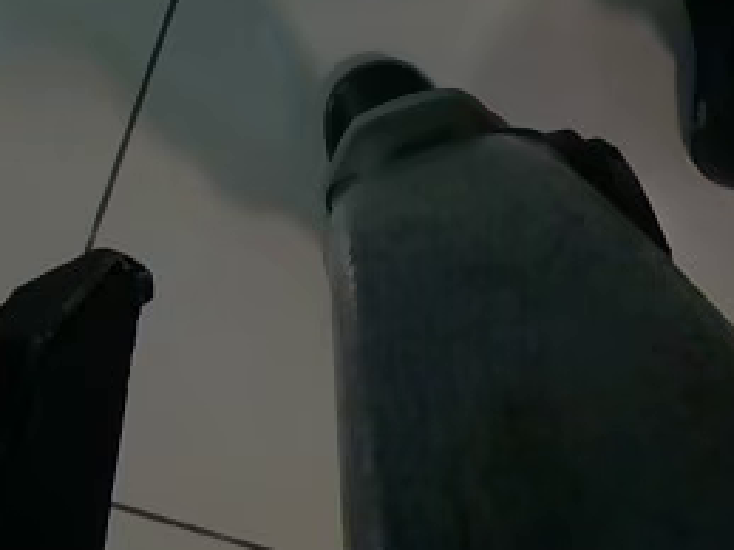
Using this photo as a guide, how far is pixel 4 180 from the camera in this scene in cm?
62.5

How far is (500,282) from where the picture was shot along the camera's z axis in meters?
0.17

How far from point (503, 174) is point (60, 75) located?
1.419 ft

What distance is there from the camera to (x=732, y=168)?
0.64m

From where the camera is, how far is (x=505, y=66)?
63.3cm

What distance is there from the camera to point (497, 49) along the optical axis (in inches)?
24.79

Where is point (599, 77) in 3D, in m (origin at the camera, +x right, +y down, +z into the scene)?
(0.133, -0.112, 0.640)

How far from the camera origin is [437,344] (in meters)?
0.16

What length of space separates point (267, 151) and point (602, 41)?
0.20 meters

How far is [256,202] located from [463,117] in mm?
350

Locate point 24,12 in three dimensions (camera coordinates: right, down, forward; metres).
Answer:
(-0.182, -0.140, 0.598)

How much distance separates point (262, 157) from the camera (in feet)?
2.08

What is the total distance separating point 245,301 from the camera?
0.66 m

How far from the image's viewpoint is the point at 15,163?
24.52 inches

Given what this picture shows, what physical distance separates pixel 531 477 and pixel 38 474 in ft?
0.20

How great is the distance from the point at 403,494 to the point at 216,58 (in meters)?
0.51

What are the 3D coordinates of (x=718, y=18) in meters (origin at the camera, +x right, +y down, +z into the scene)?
(0.192, -0.139, 0.608)

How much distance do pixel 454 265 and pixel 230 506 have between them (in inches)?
21.44
